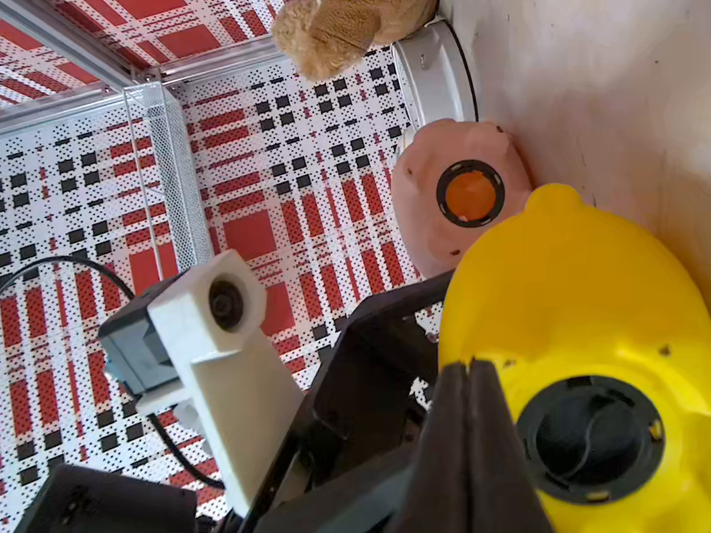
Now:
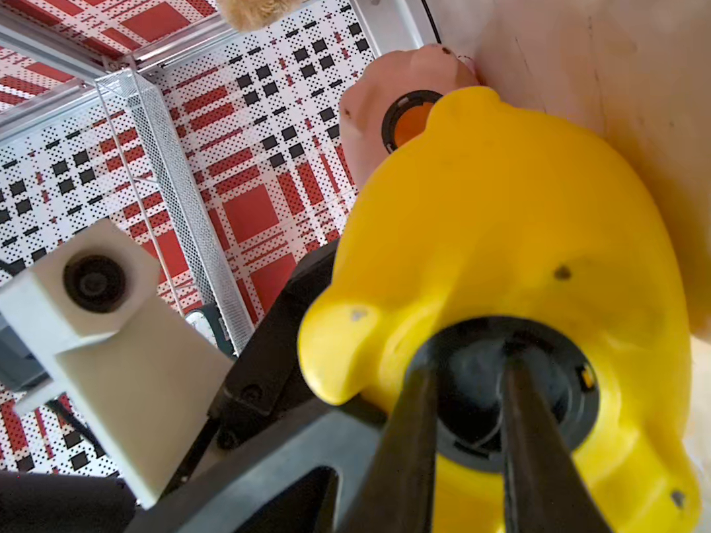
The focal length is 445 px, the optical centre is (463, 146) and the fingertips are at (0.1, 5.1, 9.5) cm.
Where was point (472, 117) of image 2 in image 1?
[565, 213]
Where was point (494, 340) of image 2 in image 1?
[588, 393]
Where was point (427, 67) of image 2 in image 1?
[482, 141]
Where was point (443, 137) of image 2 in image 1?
[544, 226]
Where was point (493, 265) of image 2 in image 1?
[603, 337]
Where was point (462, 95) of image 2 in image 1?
[551, 191]
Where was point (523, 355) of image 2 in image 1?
[612, 407]
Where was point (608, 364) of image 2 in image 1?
[676, 422]
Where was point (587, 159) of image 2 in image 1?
[662, 263]
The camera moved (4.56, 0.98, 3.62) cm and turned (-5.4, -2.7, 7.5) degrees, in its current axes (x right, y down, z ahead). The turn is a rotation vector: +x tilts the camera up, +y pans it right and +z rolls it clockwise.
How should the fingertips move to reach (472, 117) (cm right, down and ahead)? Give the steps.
Match in image 1: (565, 213)
Lens distortion: small
With the camera's turn undone = (565, 213) rotated by (5.4, 2.7, -7.5) degrees = (592, 156)
Parallax in x = 592 - 472 = 120 px
Pixels from centre = 592 - 463 = 129 px
Depth = (focal length * move right - pixels from centre * move ahead) / parallax = (445 * 4.56 - 129 * 3.62) / 120 = (2029.2 - 466.98) / 120 = 1562.22 / 120 = 13.0 cm
Right of the camera = (x - centre x) * depth / focal length = (472 - 463) * 13.0 / 445 = 0.3 cm
Down from the camera = (y - centre y) * depth / focal length = (117 - 146) * 13.0 / 445 = -0.8 cm
From the fingertips = (right, down, depth) - fingertips = (0.3, -0.8, 13.0) - (0.1, 5.1, 9.5) = (0.2, -5.9, 3.5) cm
Between the fingers? no
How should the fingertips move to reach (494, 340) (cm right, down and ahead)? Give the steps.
Match in image 1: (588, 393)
Lens distortion: small
With the camera's turn undone = (588, 393) rotated by (5.4, 2.7, -7.5) degrees = (633, 325)
Parallax in x = 633 - 494 = 139 px
Pixels from centre = 633 - 463 = 170 px
Depth = (focal length * move right - pixels from centre * move ahead) / parallax = (445 * 4.56 - 170 * 3.62) / 139 = (2029.2 - 615.4) / 139 = 1413.8 / 139 = 10.2 cm
Right of the camera: about 0.7 cm
Down from the camera: about 4.2 cm
From the fingertips = (right, down, depth) - fingertips = (0.7, 4.2, 10.2) - (0.1, 5.1, 9.5) = (0.6, -0.9, 0.7) cm
Between the fingers? maybe
